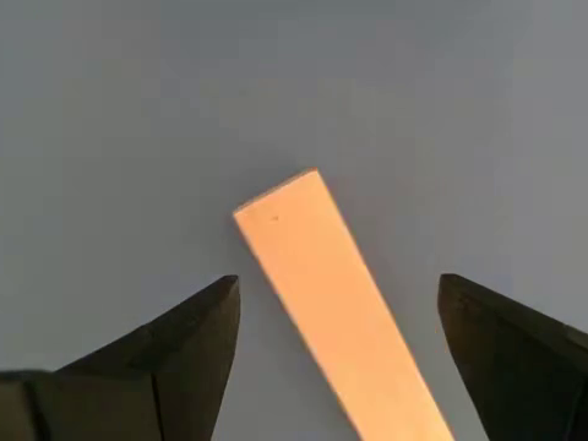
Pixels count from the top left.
The spot at pixel [290, 58] is at a depth of 13.8 centimetres.
Of the spot at pixel [245, 402] and the spot at pixel [183, 371], the one farther from the camera is the spot at pixel [245, 402].
The spot at pixel [120, 85] sits 13.2 centimetres from the camera.
The spot at pixel [534, 112] has a depth from the camera of 15.3 centimetres.
Between the spot at pixel [517, 332] and the spot at pixel [516, 227], the nearer to the camera turns out to be the spot at pixel [517, 332].
